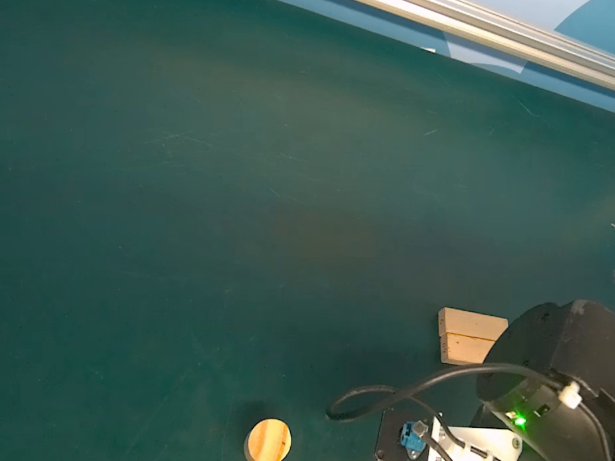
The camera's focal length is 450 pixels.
| point (x=131, y=410) camera distance | 34.0 centimeters |
| point (x=98, y=126) camera distance | 43.8 centimeters |
| point (x=32, y=419) camera distance | 32.8 centimeters |
